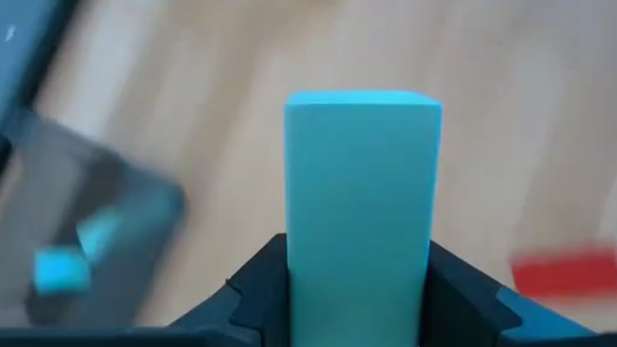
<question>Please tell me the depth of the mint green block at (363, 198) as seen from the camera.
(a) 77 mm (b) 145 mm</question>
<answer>(a) 77 mm</answer>
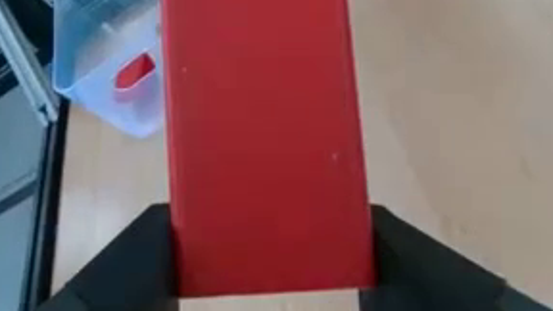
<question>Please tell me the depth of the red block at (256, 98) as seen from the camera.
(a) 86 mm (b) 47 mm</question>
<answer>(a) 86 mm</answer>
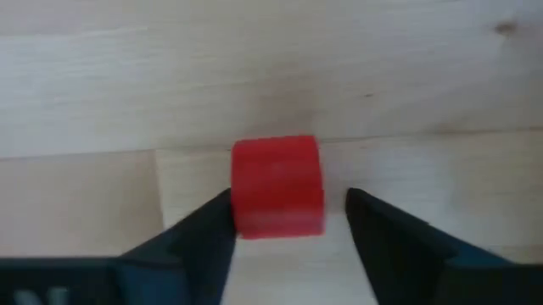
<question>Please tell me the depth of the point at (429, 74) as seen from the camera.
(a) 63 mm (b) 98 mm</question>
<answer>(b) 98 mm</answer>
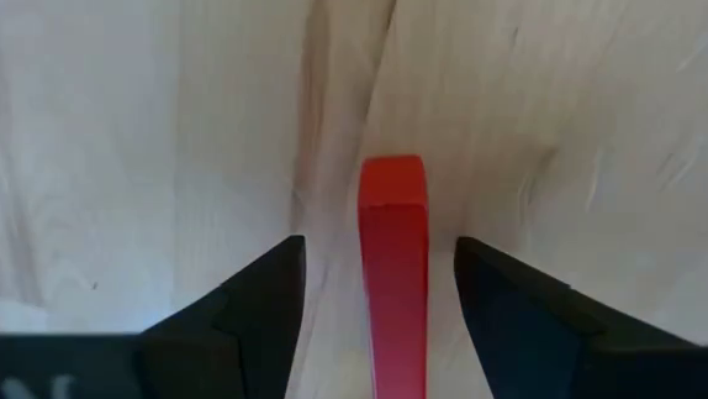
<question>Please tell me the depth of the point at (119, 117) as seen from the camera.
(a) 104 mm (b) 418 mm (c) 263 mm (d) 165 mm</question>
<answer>(a) 104 mm</answer>
